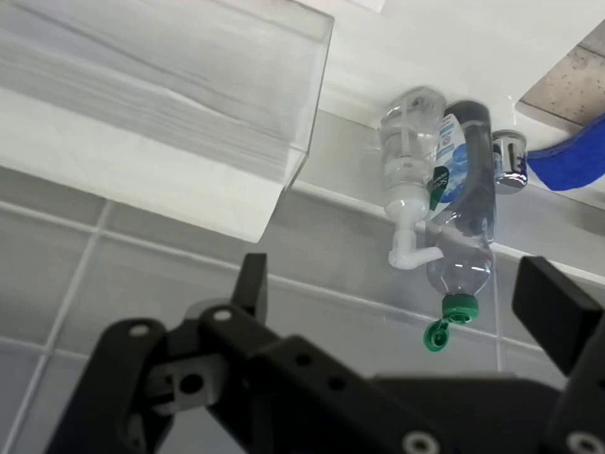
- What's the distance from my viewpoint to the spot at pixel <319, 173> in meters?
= 0.493
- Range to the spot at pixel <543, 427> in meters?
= 0.077
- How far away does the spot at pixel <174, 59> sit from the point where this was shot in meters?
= 0.365
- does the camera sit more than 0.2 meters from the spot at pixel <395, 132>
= Yes.
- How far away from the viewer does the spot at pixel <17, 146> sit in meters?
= 0.328
